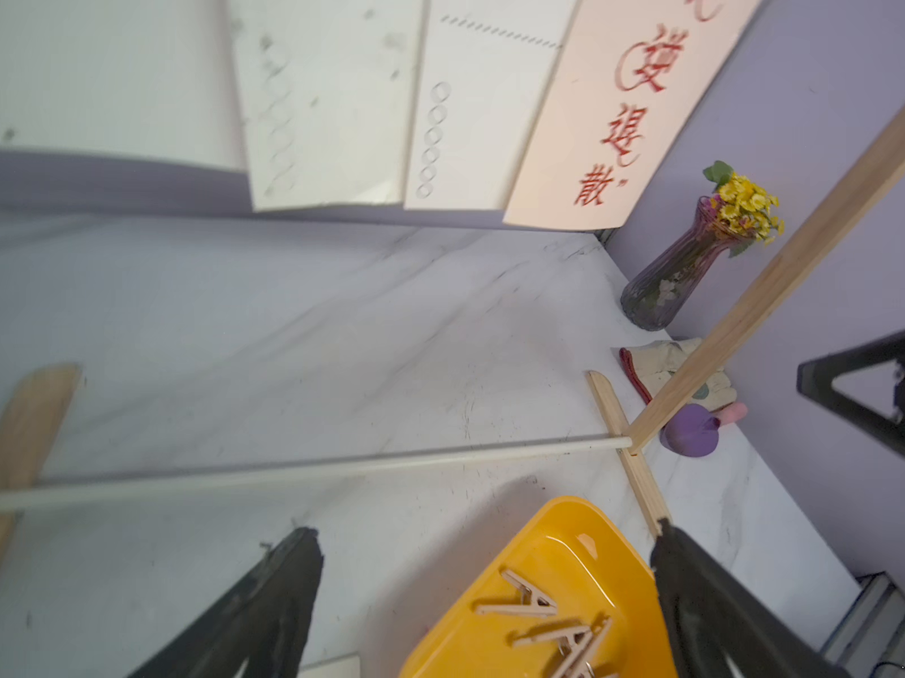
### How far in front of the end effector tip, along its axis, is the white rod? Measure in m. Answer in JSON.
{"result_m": 0.144}

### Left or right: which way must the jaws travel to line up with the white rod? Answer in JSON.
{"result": "left"}

